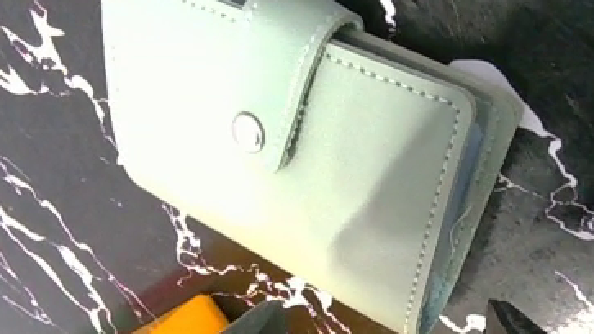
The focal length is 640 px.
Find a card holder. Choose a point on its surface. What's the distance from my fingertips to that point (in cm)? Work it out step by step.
Where the fingertips would meet: at (383, 318), depth ≈ 14.9 cm
Card holder: at (329, 148), depth ≈ 15.2 cm
Ahead = object depth − fingertip depth = 15.2 − 14.9 = 0.3 cm
Right of the fingertips ≈ -1.3 cm
Down from the fingertips ≈ -4.0 cm
Straight-line distance = √(ahead² + right² + down²) = √(0.3² + (-1.3)² + (-4.0)²) = 4.2 cm
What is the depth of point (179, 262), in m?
0.246
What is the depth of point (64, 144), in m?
0.244
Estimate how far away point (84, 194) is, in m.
0.255
